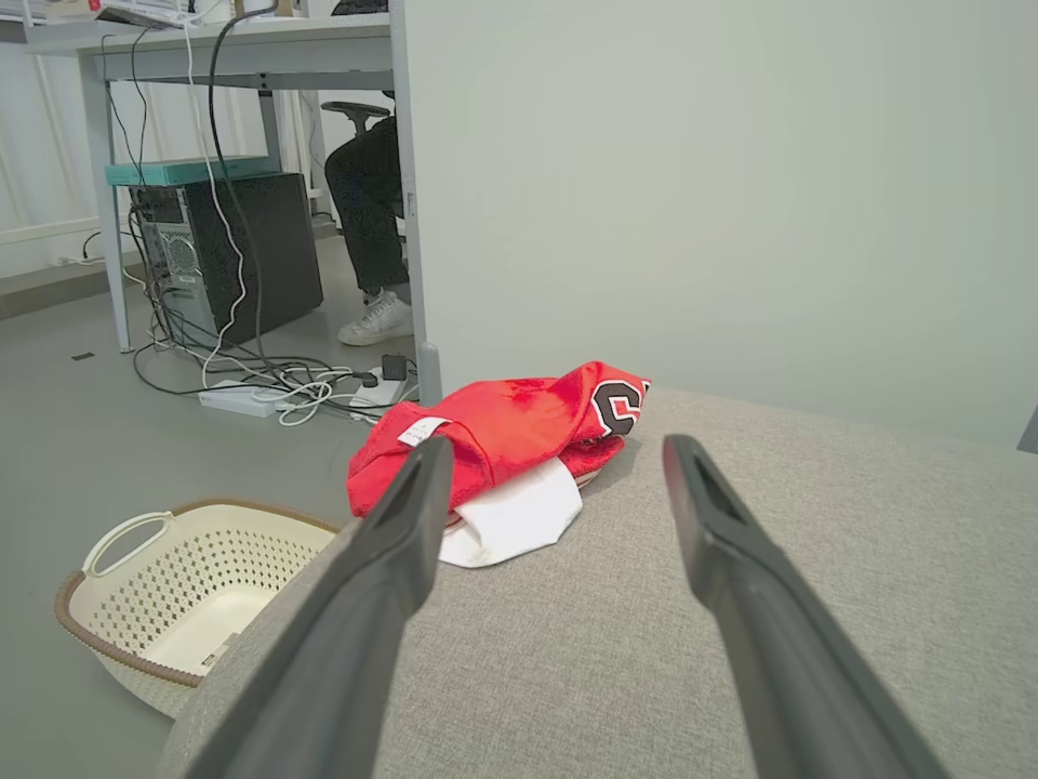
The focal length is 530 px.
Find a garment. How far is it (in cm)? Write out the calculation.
Pixel: (361, 163)
Edge pixels: (359, 136), (372, 293)
Apparent span = √((372 − 359)² + (293 − 136)²) = 158 px
Actual span ≈ 44.2 cm
Distance from the camera = focal length × actual span ÷ apparent span = 530 × 44.2 ÷ 158 = 148.3 cm
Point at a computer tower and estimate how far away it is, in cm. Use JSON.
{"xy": [194, 261], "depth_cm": 141.6}
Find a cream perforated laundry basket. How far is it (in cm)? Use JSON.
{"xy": [160, 607], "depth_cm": 66.4}
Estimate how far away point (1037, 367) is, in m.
0.689
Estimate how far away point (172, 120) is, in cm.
231.8
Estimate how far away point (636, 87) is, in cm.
71.1
